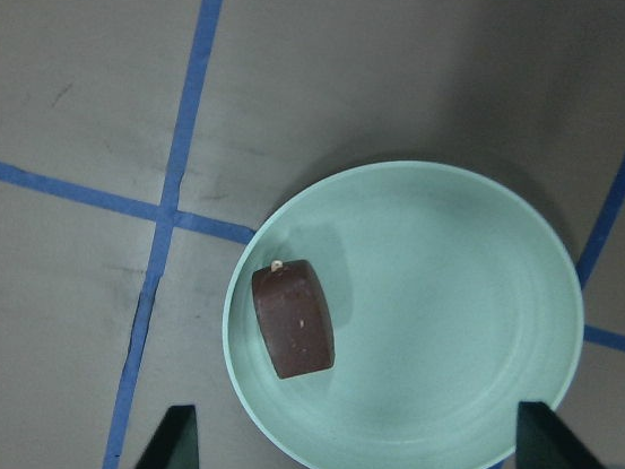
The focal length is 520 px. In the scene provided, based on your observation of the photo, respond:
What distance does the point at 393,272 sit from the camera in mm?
300

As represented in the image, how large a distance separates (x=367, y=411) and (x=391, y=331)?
0.182 feet

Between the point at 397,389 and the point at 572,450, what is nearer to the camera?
the point at 572,450

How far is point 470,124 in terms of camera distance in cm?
27.9

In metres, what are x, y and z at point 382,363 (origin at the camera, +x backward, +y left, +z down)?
(-0.315, -0.042, 0.077)

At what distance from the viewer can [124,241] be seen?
0.303m

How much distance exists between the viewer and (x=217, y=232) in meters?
0.299

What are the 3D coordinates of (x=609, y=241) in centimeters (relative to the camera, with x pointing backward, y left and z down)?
(-29.5, -16.8, 0.4)

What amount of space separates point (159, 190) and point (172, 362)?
0.107 m

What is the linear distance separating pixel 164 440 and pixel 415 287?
0.657 ft

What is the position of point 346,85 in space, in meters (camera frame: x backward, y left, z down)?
(-0.276, -0.018, -0.079)

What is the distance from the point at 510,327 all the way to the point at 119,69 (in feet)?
0.858

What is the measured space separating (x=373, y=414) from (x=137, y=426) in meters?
0.151

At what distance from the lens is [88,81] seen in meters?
0.279

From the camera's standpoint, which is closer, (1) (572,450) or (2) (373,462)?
(1) (572,450)

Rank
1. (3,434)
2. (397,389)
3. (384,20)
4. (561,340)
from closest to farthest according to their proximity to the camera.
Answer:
1. (384,20)
2. (561,340)
3. (397,389)
4. (3,434)

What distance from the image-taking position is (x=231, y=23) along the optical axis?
0.269 metres

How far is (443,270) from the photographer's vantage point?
0.298 m

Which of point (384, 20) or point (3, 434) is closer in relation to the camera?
point (384, 20)

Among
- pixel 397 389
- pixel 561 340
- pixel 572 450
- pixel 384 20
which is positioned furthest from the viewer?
pixel 397 389

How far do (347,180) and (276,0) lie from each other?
99mm

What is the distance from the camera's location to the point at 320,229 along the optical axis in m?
0.292

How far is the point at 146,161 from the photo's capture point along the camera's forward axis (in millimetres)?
290
